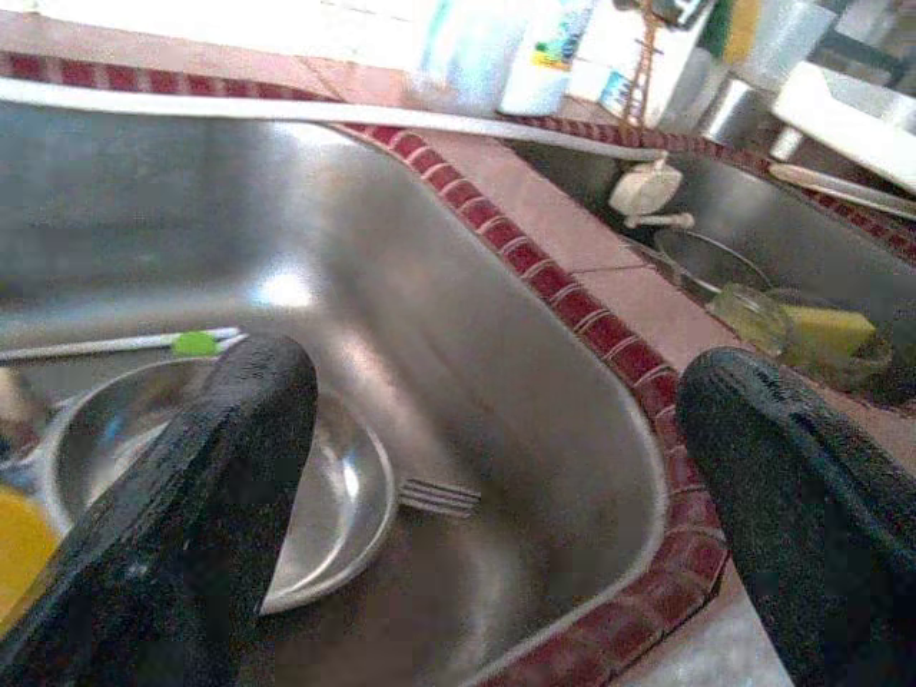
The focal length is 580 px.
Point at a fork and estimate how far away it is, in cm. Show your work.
Location: (437, 495)
Edges: (399, 491), (477, 505)
Apparent size = √((477 - 399)² + (505 - 491)²) = 79 px
Physical size ≈ 4.6 cm
Depth = focal length · physical size / apparent size = 580 · 4.6 / 79 = 33.8 cm
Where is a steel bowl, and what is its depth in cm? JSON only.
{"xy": [337, 494], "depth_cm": 31.7}
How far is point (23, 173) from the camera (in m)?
0.283
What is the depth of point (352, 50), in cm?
43.0
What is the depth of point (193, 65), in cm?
33.5
